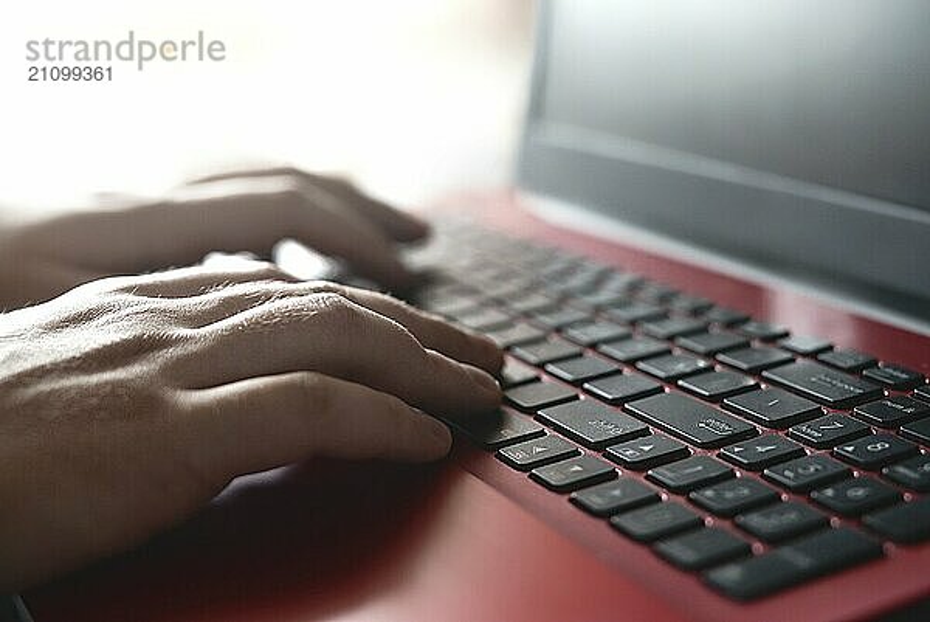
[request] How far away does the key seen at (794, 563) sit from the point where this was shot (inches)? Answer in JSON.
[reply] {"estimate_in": 11.8}
